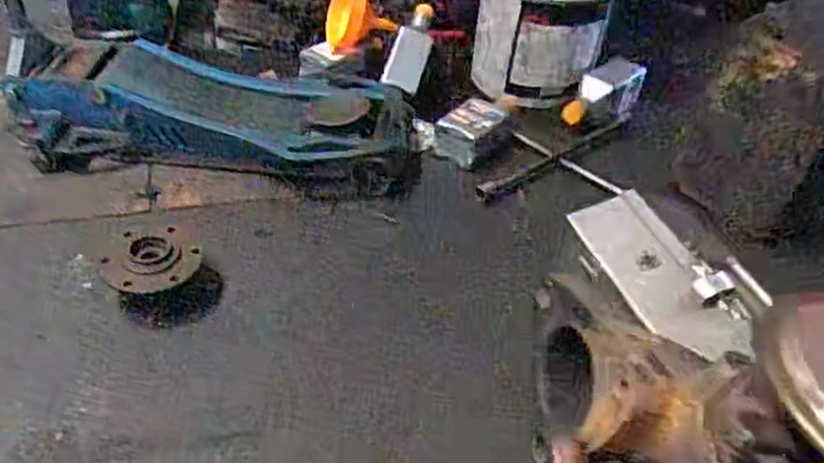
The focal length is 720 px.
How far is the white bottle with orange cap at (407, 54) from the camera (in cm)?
158.2
